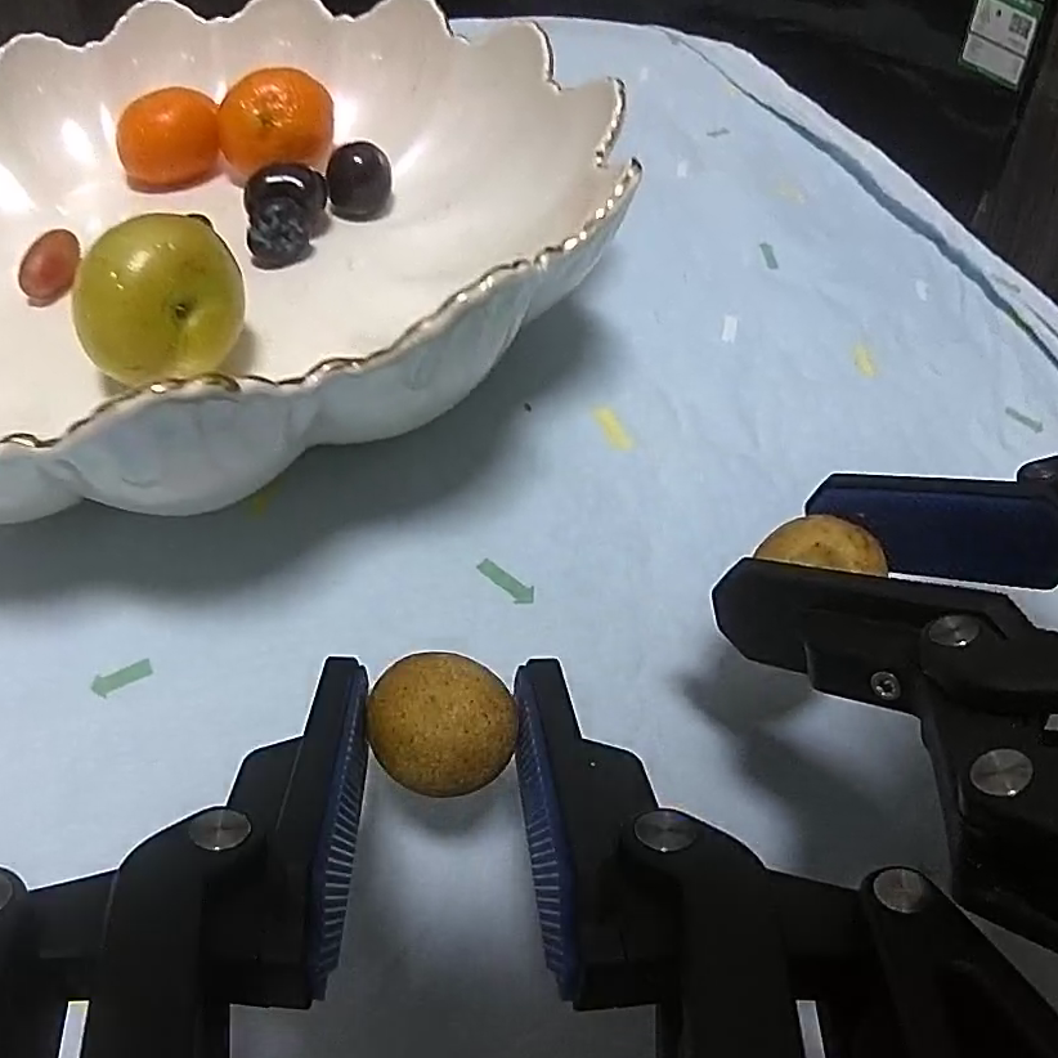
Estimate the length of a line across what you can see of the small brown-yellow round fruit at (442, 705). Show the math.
Real size ≈ 2.2 cm
Edges: (442, 651), (442, 798)
Size in pixels = 798 - 651 = 147 px
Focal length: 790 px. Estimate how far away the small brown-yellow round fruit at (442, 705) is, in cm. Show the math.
Depth = focal length · real size / size in pixels = 790 · 2.2 / 147 = 11.8 cm
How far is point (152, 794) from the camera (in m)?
0.146
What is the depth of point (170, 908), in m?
0.067
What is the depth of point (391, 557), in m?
0.187
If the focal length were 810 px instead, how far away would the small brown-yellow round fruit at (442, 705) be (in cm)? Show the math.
Depth = focal length · real size / size in pixels = 810 · 2.2 / 147 = 12.1 cm
